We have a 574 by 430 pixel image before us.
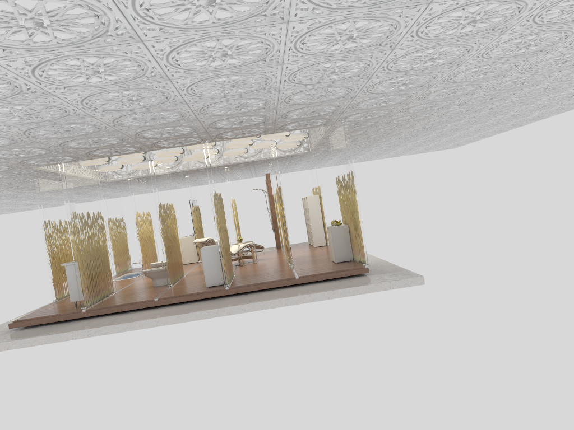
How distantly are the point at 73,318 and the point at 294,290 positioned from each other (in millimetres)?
3837

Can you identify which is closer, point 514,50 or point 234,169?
point 514,50

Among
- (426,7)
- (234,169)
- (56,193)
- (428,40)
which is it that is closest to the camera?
(426,7)

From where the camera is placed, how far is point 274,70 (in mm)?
5629

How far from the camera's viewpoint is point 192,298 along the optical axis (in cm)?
866

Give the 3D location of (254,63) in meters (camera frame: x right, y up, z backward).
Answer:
(-0.34, 1.60, -5.24)

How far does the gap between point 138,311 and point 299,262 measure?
378 cm

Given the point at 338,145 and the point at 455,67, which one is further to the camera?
the point at 338,145

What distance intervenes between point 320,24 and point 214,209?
4887mm

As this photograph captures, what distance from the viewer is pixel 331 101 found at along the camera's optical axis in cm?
785

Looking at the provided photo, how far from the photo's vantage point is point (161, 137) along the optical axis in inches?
346

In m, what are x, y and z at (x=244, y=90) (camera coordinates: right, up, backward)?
(-0.55, 1.59, -6.38)

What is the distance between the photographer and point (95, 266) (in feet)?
30.8

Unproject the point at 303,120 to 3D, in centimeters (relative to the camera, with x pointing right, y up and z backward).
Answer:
(31, 175, -923)

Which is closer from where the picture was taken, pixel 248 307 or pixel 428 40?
pixel 428 40

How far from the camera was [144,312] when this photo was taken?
8406 mm

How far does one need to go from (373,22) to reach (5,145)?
5.87m

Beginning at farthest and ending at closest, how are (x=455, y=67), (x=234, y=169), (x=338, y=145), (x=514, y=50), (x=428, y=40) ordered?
(x=234, y=169) → (x=338, y=145) → (x=455, y=67) → (x=514, y=50) → (x=428, y=40)

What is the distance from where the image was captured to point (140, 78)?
516cm

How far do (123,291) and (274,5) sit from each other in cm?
804

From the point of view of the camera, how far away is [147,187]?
1467cm

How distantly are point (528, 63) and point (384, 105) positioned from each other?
8.06 ft

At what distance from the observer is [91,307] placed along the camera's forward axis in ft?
28.8
